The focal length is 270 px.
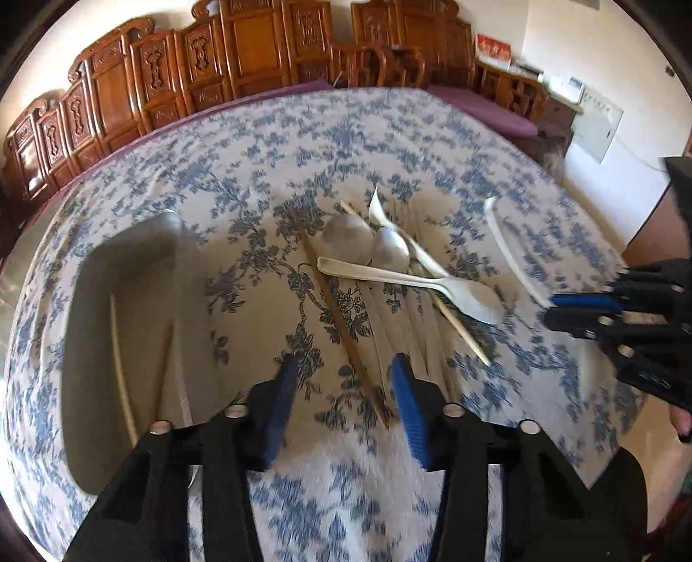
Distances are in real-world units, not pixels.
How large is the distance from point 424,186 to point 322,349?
21.8 cm

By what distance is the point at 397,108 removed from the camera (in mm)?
440

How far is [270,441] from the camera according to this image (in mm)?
72

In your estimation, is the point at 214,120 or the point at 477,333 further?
the point at 214,120

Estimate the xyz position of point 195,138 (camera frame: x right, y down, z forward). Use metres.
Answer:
(-0.288, -0.299, 0.387)

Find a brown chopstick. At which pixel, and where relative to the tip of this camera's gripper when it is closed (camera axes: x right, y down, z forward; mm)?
(341, 324), offset (-3, -14, 53)

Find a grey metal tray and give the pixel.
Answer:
(87, 302)

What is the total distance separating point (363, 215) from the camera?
247mm

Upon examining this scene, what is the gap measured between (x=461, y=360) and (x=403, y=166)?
24.4 centimetres

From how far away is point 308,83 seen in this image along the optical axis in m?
0.904

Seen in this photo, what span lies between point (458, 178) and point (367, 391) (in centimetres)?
27.8

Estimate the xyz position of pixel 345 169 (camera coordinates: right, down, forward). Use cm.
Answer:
(0.0, -14.9, 29.4)

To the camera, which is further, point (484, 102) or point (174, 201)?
point (484, 102)

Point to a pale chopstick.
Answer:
[463,330]

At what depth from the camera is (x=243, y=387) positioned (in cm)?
16.0

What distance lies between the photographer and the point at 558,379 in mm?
156

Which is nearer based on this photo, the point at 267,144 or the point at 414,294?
the point at 414,294

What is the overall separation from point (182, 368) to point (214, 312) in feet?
0.279

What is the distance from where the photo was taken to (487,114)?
738 millimetres

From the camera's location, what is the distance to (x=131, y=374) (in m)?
0.156
